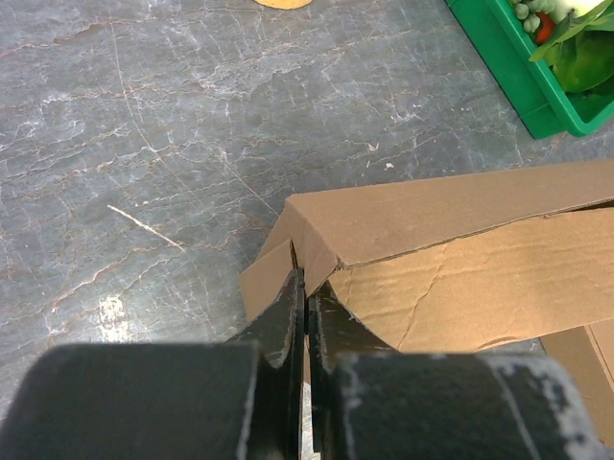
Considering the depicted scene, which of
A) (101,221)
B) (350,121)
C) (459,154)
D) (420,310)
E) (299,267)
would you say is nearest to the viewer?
(299,267)

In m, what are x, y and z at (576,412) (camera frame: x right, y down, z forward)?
(0.022, 0.015, 0.031)

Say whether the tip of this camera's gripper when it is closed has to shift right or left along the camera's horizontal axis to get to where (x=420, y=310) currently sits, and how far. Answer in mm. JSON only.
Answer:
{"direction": "right", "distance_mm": 52}

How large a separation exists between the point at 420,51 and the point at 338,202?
33.6cm

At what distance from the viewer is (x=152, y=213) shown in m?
0.306

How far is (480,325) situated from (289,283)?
102 millimetres

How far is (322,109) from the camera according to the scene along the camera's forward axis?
36.3 centimetres

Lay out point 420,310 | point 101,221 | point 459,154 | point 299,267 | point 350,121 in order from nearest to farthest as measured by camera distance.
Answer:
point 299,267 < point 420,310 < point 101,221 < point 350,121 < point 459,154

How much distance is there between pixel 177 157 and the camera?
318 mm

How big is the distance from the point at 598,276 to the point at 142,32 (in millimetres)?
380

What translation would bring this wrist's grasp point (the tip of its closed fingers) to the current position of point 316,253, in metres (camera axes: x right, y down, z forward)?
(0.003, -0.012, -0.021)

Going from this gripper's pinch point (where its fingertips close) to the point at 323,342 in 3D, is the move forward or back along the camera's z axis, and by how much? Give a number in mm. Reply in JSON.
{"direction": "back", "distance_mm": 70}

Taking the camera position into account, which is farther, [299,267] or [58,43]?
[58,43]

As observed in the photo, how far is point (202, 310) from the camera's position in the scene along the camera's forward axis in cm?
30.9

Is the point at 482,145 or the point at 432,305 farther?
the point at 482,145

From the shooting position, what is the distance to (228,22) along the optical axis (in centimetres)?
34.6

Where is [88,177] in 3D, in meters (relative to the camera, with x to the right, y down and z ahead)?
(-0.178, -0.042, 0.296)

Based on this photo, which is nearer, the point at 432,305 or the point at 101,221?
the point at 432,305

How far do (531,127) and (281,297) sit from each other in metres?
0.433

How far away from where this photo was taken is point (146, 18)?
324 millimetres

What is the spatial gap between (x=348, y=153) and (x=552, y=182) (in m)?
0.210

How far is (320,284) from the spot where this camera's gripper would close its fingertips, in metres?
0.028

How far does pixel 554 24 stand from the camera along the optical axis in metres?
0.377

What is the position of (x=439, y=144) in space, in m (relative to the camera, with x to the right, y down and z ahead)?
(0.135, -0.092, 0.398)

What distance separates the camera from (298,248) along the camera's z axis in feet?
0.467

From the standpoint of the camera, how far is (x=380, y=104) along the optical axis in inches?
15.06

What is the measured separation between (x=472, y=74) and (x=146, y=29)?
0.341m
